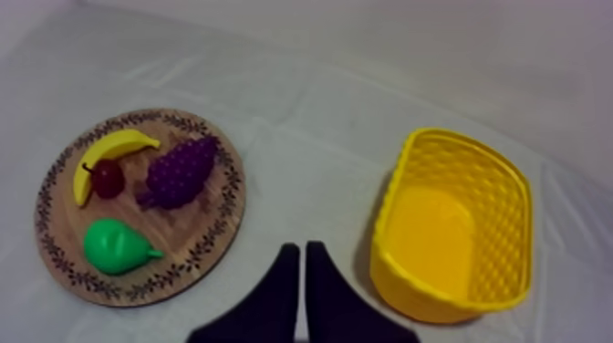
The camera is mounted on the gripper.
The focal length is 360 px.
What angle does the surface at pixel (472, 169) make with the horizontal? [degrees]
About 83 degrees

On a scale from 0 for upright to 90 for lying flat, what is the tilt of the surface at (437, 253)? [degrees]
About 89 degrees

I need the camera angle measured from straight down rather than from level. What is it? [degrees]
About 36 degrees

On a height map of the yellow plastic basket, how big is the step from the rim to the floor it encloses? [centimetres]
About 11 cm

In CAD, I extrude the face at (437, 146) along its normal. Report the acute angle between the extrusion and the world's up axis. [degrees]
About 87 degrees

